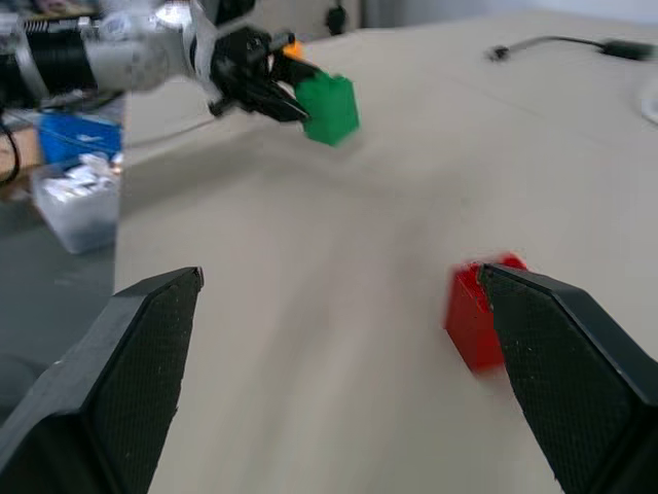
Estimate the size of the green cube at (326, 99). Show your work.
Actual span ≈ 6.3 cm
Edge pixels: (320, 73), (337, 144)
Apparent span = sqrt((337 - 320)^2 + (144 - 73)^2) = 73 px
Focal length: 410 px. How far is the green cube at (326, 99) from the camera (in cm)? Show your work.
Depth = focal length * actual span / apparent span = 410 * 6.3 / 73 = 35.4 cm
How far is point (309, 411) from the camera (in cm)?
17.3
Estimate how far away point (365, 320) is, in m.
0.209
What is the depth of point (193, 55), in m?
0.342
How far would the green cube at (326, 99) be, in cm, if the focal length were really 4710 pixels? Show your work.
Depth = focal length * actual span / apparent span = 4710 * 6.3 / 73 = 406.5 cm
